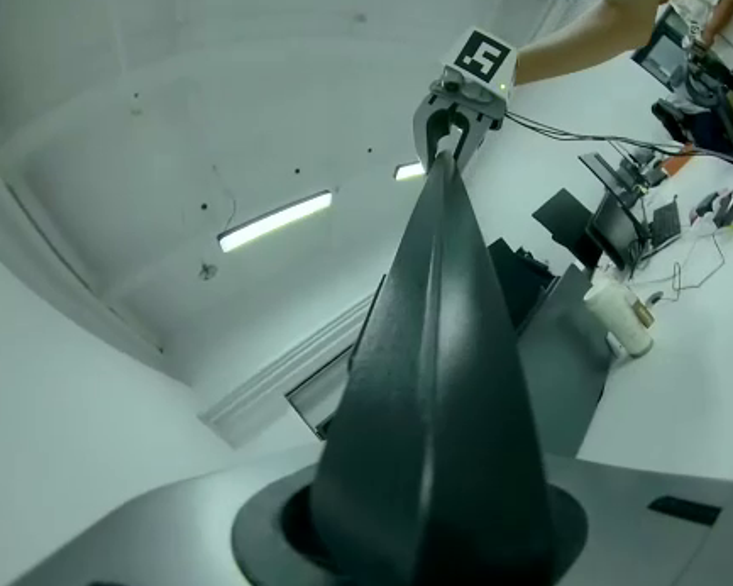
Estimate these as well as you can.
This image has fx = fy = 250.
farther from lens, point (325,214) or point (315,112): point (325,214)
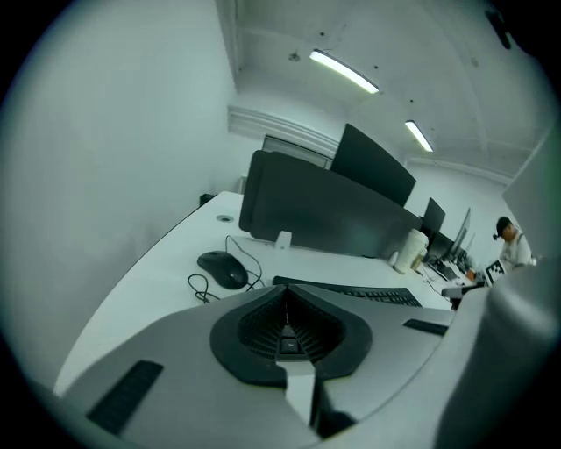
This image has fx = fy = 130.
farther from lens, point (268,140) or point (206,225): point (268,140)
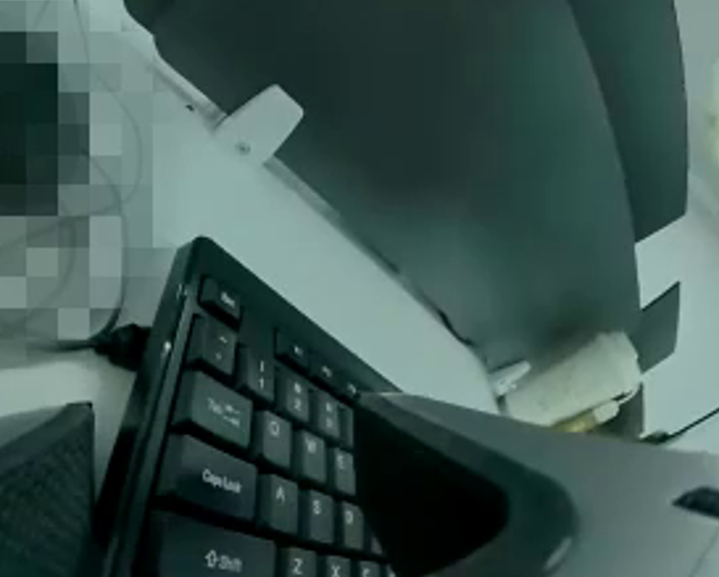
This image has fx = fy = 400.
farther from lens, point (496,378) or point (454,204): point (496,378)
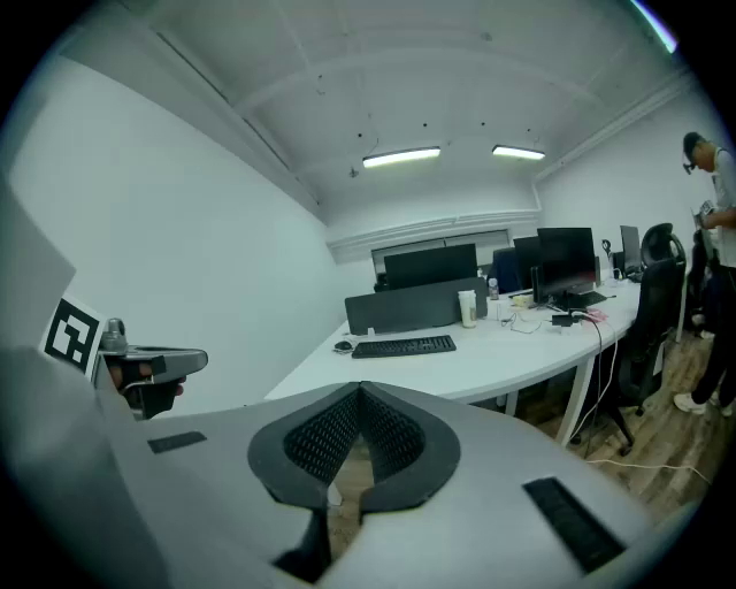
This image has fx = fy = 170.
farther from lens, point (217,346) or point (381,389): point (217,346)
